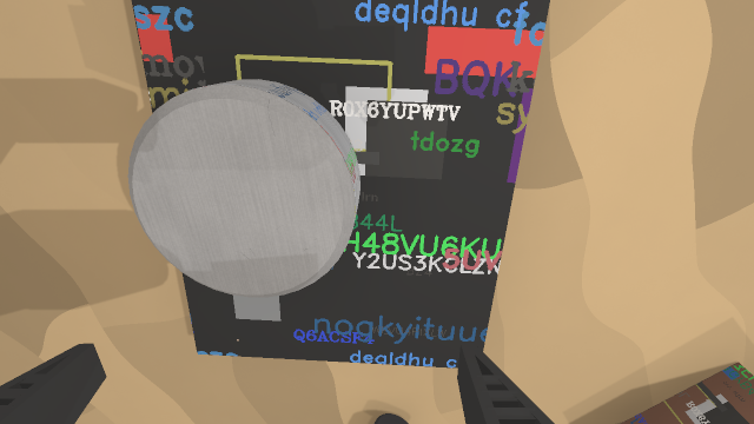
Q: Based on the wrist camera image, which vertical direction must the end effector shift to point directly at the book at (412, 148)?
up
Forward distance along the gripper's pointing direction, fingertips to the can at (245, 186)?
6.3 centimetres
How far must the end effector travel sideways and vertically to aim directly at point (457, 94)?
5.4 centimetres to the right / 4.6 centimetres up
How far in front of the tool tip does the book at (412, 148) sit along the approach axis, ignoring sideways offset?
9.7 centimetres
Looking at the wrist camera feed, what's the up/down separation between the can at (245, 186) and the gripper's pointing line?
1.9 centimetres up
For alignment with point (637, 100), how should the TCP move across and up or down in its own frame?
14.0 centimetres to the right / 4.2 centimetres up
